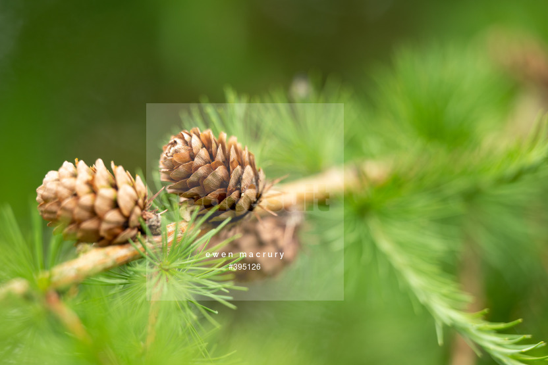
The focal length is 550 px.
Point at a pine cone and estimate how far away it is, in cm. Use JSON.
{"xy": [96, 203], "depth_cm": 12.3}
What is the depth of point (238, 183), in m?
0.129
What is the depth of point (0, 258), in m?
0.144
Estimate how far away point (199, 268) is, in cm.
13.1
